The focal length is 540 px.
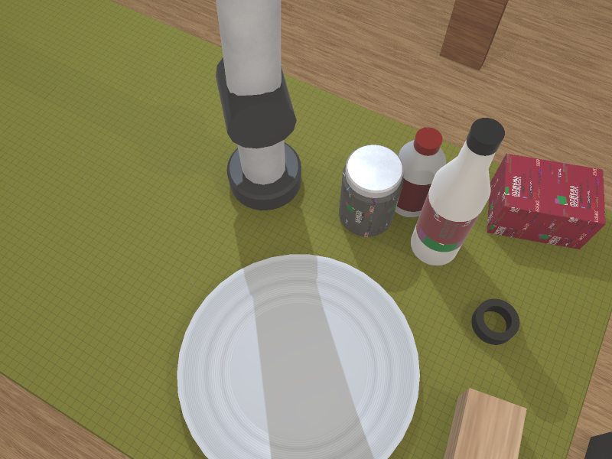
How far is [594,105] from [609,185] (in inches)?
13.32

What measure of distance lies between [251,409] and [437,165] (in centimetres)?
34.3

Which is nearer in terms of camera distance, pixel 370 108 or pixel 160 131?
pixel 160 131

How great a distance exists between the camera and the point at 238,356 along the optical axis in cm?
62.0

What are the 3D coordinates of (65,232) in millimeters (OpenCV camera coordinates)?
(-310, 4, 698)

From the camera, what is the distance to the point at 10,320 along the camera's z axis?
2.116 feet

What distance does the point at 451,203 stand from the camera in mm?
551

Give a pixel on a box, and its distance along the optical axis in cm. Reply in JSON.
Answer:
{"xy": [546, 201], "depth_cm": 63.8}

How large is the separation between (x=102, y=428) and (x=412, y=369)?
0.343m

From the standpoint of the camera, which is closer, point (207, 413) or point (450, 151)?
point (207, 413)

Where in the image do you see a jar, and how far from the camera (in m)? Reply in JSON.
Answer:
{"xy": [370, 190], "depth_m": 0.598}

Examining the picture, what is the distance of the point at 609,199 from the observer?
69.00 inches

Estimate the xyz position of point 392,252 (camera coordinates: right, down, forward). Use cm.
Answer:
(11.0, 2.8, 68.5)

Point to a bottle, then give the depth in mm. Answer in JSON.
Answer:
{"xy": [419, 170], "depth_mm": 621}

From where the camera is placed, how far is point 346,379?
0.608 m

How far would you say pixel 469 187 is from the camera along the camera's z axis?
0.532 m

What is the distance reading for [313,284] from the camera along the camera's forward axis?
653mm

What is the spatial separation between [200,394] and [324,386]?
0.449 feet

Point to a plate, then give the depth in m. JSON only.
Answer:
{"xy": [298, 364], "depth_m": 0.616}

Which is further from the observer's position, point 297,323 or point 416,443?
point 297,323

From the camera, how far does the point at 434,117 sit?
1908mm
